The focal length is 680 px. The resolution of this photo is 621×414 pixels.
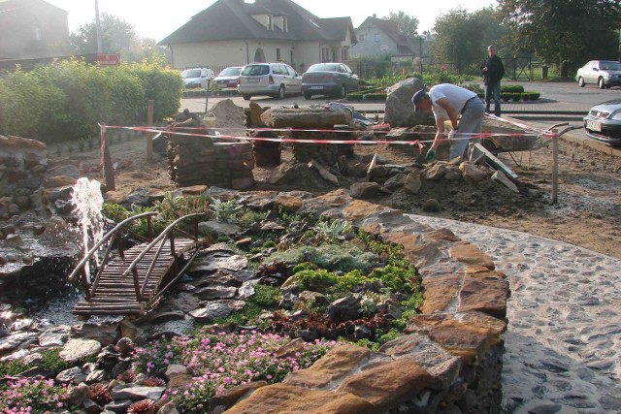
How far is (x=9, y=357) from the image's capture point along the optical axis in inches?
152

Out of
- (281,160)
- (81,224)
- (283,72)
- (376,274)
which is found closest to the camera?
(376,274)

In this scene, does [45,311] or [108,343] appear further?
[45,311]

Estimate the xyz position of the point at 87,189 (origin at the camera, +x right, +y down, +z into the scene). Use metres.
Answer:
(-2.76, -0.22, 8.47)

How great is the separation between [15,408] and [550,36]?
46.7 m

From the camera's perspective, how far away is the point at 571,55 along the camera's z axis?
43.7 m

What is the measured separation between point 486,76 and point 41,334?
49.2ft

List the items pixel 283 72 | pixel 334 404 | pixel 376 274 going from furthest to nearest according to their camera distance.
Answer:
pixel 283 72
pixel 376 274
pixel 334 404

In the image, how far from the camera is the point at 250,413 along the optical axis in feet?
8.96

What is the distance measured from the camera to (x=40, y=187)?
909cm

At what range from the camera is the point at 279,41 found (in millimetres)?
52344

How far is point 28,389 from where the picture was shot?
3.27m

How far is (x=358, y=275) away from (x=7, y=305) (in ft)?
8.46

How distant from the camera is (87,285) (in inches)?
176

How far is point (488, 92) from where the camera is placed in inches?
696

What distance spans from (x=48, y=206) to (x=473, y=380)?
5.97 m

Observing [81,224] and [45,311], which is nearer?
[45,311]

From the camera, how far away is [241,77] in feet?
95.5

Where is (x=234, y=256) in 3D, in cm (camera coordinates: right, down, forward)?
(-62, 40, 554)

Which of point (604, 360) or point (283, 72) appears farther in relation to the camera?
point (283, 72)

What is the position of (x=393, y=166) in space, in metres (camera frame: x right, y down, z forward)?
(1.28, -0.63, 10.52)

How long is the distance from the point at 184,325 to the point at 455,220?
15.6 ft

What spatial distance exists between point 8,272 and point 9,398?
8.82 feet
